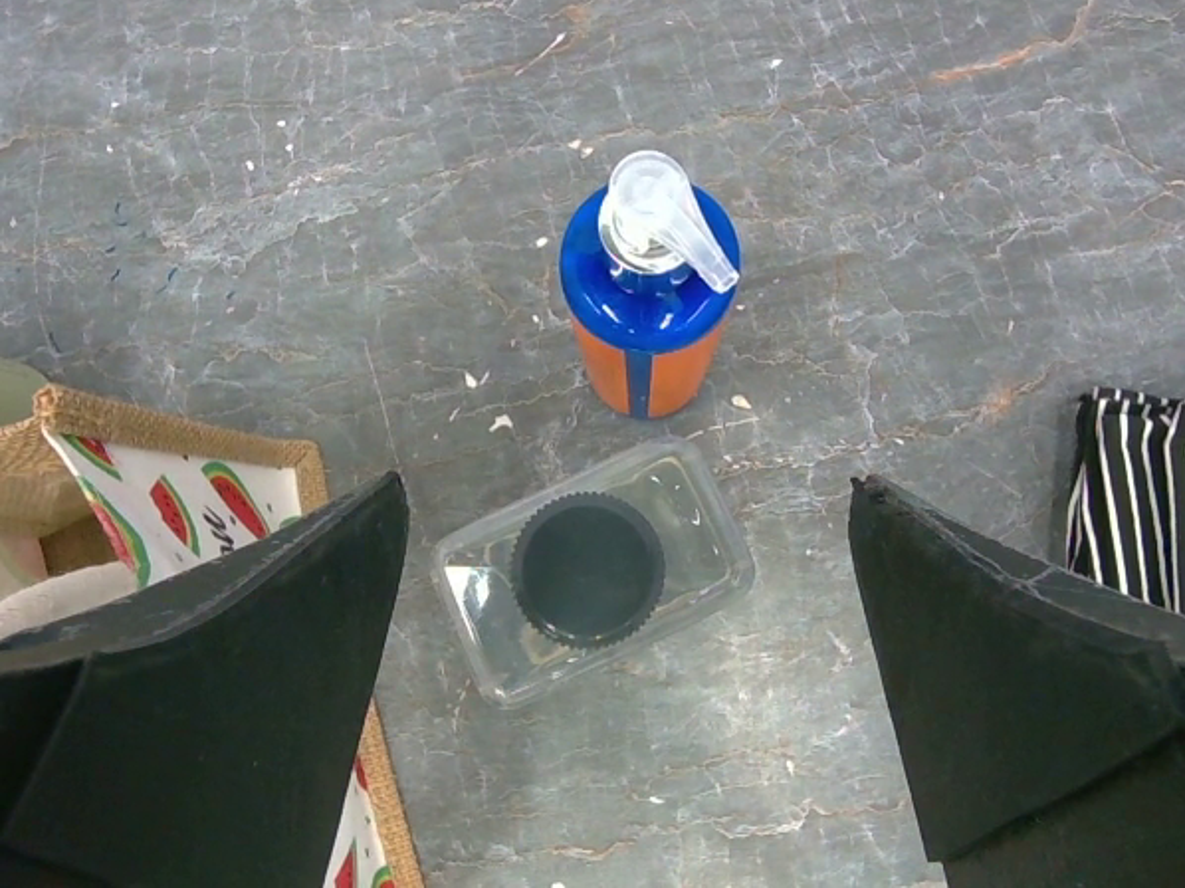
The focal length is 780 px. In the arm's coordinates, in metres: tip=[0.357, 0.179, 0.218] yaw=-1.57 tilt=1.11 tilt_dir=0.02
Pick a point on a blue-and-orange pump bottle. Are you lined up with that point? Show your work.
Blue-and-orange pump bottle: pixel (648, 254)
Where the gripper would land if lowered vertically: (627, 515)
Error right in the picture ≈ 0.005 m
Error up in the picture ≈ 0.070 m
Picture right, in the arm's axes = (cos(yaw), sin(yaw)) = (cos(-1.57), sin(-1.57)) = (0.001, -1.000)
Picture up, in the arm's axes = (-sin(yaw), cos(yaw)) = (1.000, 0.001)
Move = error right × picture right + error up × picture up = 0.005 × (0.001, -1.000) + 0.070 × (1.000, 0.001) = (0.070, -0.005) m
Target = tip + move = (0.357, 0.179) + (0.070, -0.005) = (0.427, 0.174) m
Length of the move = √(0.070² + (-0.005)²) = 0.070 m
Lined up (within 0.02 m)? 0.070 ≥ 0.02, so no
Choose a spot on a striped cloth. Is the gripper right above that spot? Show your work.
Striped cloth: pixel (1170, 496)
Where the gripper would land if lowered vertically: (627, 515)
Error right in the picture ≈ 0.215 m
Error up in the picture ≈ 0.020 m
Picture right, in the arm's axes = (cos(yaw), sin(yaw)) = (cos(-1.57), sin(-1.57)) = (0.001, -1.000)
Picture up, in the arm's axes = (-sin(yaw), cos(yaw)) = (1.000, 0.001)
Move = error right × picture right + error up × picture up = 0.215 × (0.001, -1.000) + 0.020 × (1.000, 0.001) = (0.020, -0.215) m
Target = tip + move = (0.357, 0.179) + (0.020, -0.215) = (0.377, -0.036) m
Length of the move = √(0.020² + (-0.215)²) = 0.216 m
Lined up (within 0.02 m)? 0.216 ≥ 0.02, so no
